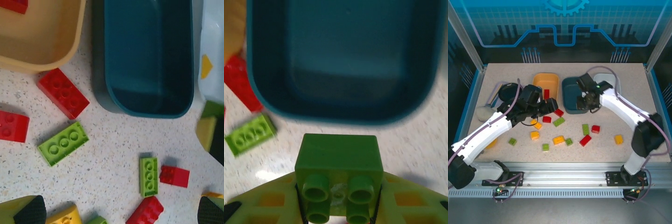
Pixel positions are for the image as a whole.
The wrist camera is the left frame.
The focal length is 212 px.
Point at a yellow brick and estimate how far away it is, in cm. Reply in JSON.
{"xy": [206, 64], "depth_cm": 41.4}
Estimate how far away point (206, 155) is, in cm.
45.8
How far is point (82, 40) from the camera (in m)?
0.31
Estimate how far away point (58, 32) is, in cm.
28.0
